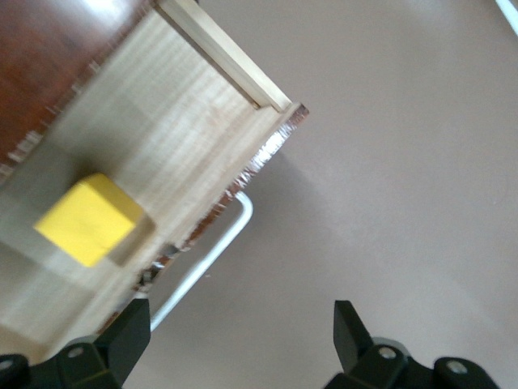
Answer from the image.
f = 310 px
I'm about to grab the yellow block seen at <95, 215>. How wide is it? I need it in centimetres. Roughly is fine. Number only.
6
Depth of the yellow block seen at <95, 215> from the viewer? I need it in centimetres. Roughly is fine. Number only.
23
